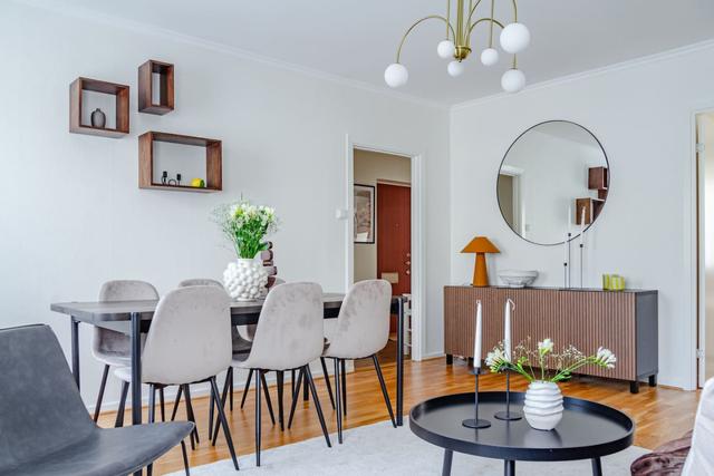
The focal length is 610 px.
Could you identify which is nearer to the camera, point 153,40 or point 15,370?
point 15,370

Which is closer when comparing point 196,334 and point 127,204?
point 196,334

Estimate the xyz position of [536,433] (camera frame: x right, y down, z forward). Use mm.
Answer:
(622, 679, 2133)

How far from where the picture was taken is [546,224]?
17.8 ft

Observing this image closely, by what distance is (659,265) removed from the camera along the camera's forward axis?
15.5ft

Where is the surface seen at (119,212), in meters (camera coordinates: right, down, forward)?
(-1.57, -0.17, 4.07)

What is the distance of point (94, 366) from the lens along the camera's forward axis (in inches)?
155

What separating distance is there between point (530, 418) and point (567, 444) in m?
0.20

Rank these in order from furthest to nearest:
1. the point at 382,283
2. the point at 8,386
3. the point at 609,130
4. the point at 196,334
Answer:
the point at 609,130 > the point at 382,283 > the point at 196,334 > the point at 8,386

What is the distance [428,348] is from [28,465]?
461 centimetres

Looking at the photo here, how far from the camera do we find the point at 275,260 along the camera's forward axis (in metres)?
4.85

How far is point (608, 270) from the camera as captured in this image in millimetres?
5016

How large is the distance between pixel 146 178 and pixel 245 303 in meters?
1.44

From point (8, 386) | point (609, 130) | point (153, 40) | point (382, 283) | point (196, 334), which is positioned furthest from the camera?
point (609, 130)

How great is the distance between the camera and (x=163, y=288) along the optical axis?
425 cm

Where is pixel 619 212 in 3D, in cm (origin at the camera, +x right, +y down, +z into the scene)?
(213, -21, 498)

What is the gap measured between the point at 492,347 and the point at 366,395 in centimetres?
131

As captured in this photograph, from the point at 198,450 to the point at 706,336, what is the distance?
3826mm

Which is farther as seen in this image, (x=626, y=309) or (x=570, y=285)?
(x=570, y=285)

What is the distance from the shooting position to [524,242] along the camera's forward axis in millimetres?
5594

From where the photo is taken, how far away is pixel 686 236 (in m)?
4.58

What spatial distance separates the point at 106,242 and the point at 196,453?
1647mm

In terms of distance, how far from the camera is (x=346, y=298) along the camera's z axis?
332 cm
